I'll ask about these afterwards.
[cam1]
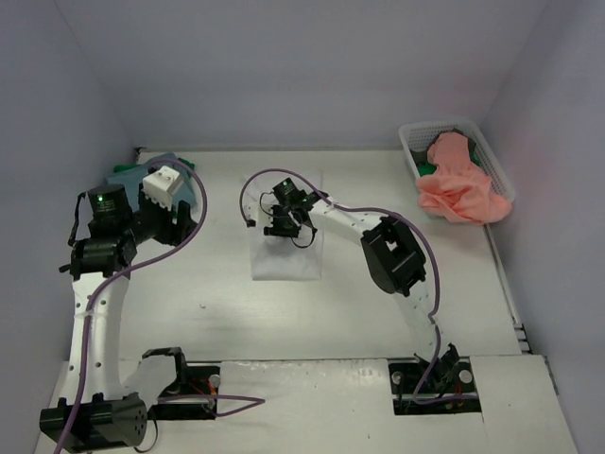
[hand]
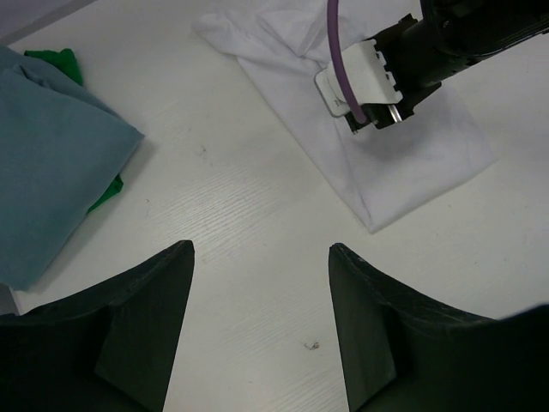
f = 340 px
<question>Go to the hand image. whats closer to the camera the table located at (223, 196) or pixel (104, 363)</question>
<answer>Pretty sure it's pixel (104, 363).</answer>
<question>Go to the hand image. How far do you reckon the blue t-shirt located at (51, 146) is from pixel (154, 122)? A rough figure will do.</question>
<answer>That's roughly 125 mm.</answer>
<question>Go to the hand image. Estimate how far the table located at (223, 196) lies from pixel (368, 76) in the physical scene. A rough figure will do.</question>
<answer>approx 221 mm</answer>
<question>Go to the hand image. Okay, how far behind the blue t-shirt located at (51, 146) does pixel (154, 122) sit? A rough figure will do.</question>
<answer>by 70 mm</answer>
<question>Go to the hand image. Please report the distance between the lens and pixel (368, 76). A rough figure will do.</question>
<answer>About 280 mm from the camera.</answer>
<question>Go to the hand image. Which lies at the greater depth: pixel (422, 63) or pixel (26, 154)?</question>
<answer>Pixel (26, 154) is deeper.</answer>
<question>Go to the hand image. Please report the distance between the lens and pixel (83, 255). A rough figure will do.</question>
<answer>415 mm, roughly.</answer>
